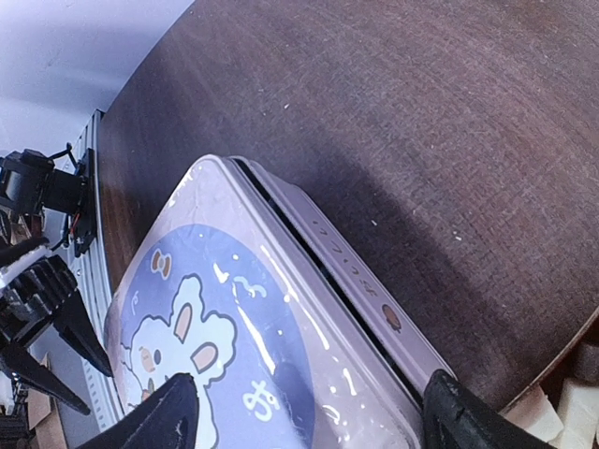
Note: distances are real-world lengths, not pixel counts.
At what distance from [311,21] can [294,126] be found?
0.378 feet

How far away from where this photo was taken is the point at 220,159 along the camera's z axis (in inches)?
6.15

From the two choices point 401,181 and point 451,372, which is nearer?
point 451,372

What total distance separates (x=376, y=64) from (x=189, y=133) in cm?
19.6

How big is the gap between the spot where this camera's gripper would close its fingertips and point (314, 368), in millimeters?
11

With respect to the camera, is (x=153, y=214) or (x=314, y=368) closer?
(x=314, y=368)

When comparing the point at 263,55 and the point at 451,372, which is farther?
the point at 263,55

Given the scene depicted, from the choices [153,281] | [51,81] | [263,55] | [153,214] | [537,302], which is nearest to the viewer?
[537,302]

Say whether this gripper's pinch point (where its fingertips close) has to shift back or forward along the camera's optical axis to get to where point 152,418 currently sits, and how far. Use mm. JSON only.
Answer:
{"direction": "back", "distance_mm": 29}

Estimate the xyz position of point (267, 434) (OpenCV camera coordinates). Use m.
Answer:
(-0.015, 0.083, 0.105)

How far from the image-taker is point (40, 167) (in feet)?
1.08

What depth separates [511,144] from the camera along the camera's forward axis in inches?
5.70

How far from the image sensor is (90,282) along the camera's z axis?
36.1 cm

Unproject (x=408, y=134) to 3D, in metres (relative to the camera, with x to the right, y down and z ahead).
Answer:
(0.063, -0.053, 0.179)

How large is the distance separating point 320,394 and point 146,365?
0.389 ft

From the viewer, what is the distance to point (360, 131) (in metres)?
0.20

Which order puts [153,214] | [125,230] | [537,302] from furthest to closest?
[125,230]
[153,214]
[537,302]

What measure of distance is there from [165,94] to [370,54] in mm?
276

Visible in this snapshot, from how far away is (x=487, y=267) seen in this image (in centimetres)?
14.0

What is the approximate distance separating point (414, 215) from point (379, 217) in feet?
0.07

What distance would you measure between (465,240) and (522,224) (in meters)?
0.03

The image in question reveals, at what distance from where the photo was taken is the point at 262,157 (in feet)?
0.78

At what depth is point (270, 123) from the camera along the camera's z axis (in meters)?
0.24

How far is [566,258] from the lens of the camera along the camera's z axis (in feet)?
0.39

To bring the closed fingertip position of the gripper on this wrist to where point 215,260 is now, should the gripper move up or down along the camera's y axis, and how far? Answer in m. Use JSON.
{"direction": "up", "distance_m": 0.037}

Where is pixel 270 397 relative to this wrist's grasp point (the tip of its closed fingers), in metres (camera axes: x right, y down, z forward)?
(-0.014, 0.012, 0.016)

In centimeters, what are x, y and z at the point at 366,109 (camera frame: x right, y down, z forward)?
(4.1, -7.4, 19.8)
